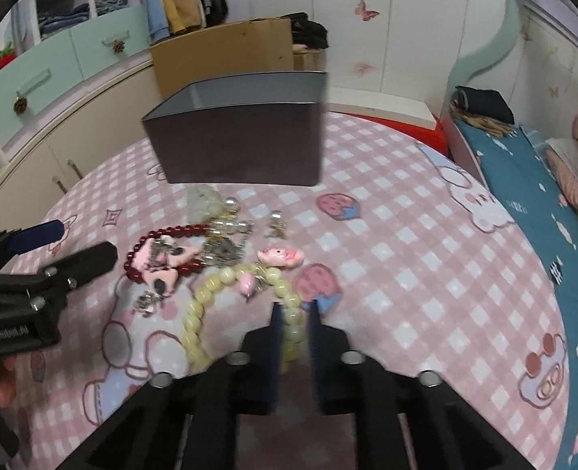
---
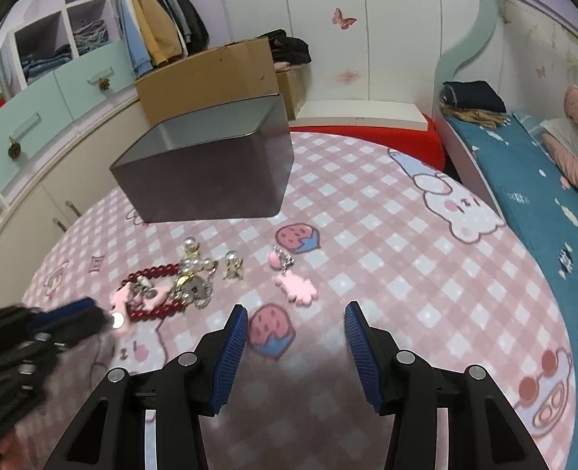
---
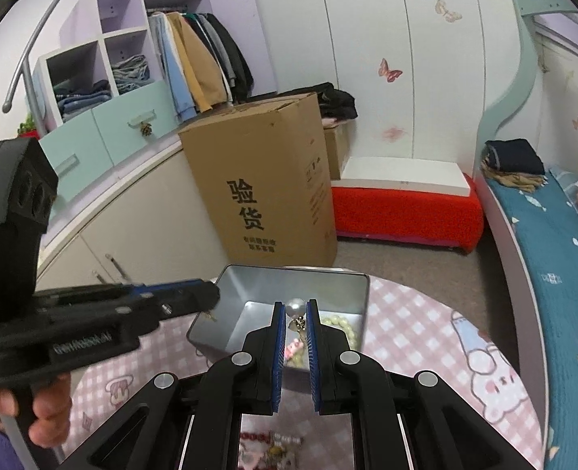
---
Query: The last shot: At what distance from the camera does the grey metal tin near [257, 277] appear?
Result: 25.2 cm
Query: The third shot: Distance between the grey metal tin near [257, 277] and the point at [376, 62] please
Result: 127.4 cm
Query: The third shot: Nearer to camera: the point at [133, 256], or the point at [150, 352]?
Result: the point at [150, 352]
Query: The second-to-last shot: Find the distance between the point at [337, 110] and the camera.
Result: 114.1 cm
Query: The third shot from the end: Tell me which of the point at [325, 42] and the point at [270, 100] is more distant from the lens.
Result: the point at [325, 42]
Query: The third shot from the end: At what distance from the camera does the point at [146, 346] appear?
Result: 11.7 cm
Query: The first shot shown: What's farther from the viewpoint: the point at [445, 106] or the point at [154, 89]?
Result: the point at [445, 106]
